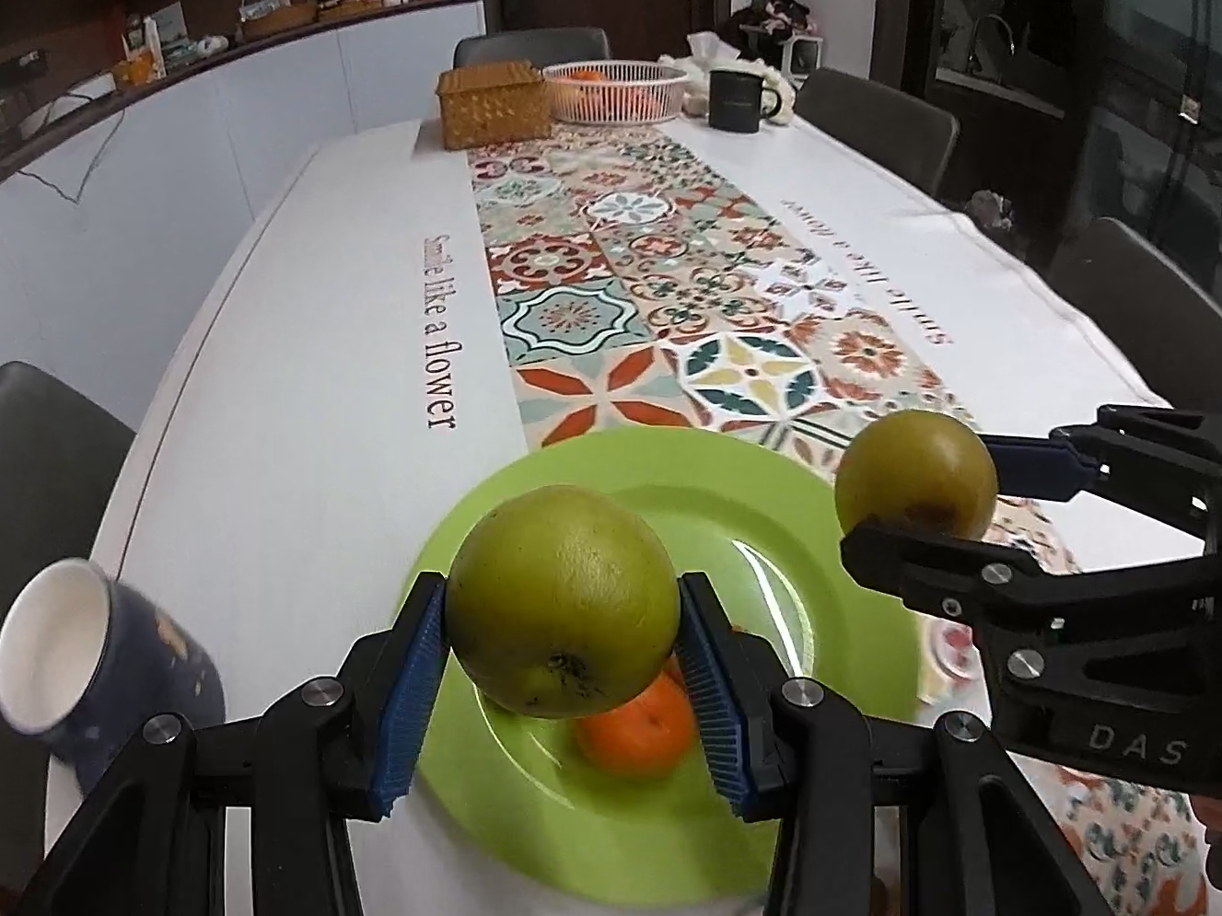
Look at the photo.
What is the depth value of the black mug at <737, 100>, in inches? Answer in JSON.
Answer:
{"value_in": 28.4}
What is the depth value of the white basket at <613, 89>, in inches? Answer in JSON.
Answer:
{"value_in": 28.5}
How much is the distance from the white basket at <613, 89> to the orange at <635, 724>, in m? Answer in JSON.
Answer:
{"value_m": 0.831}
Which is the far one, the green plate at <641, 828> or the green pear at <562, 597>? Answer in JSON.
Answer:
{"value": "green plate"}
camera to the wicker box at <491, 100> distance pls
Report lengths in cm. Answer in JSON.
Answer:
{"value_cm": 69.1}
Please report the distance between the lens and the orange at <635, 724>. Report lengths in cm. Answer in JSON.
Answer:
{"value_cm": 16.9}
